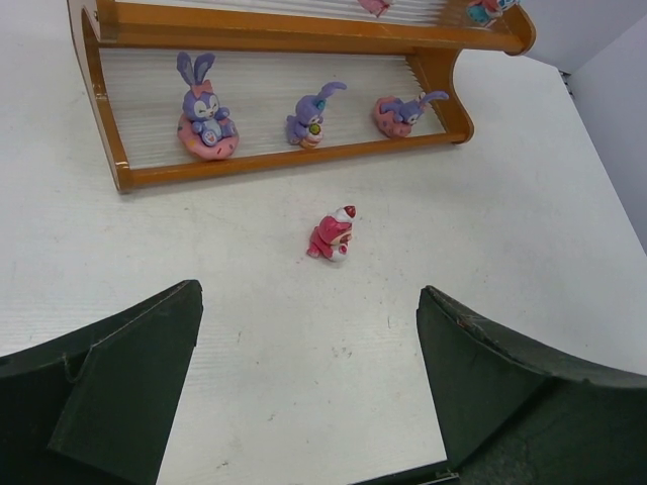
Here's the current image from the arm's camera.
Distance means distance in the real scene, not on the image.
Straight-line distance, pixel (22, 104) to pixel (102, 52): 101 mm.
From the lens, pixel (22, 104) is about 365 mm away.
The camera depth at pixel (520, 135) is 707 mm.
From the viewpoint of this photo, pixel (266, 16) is 306 mm away.
